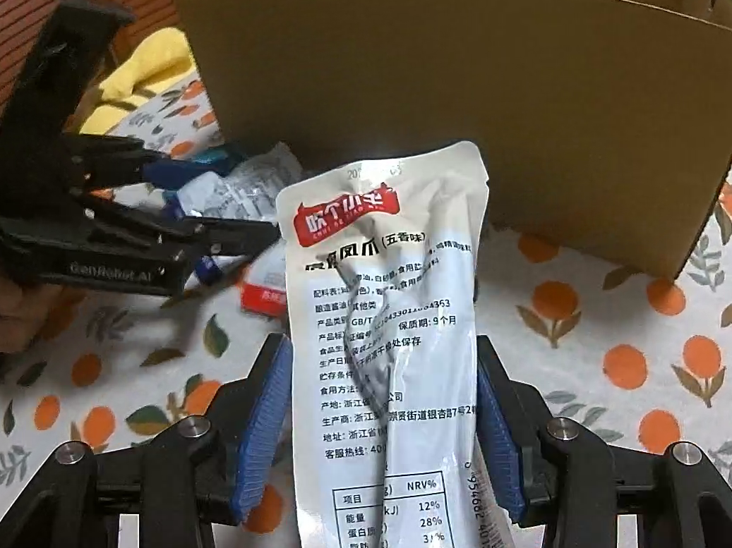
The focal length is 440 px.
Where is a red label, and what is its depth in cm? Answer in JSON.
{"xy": [318, 221], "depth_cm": 14.6}
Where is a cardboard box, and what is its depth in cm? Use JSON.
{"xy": [597, 65], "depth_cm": 12.8}
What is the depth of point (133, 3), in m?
0.698
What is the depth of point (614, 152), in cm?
14.8
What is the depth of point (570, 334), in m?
0.164
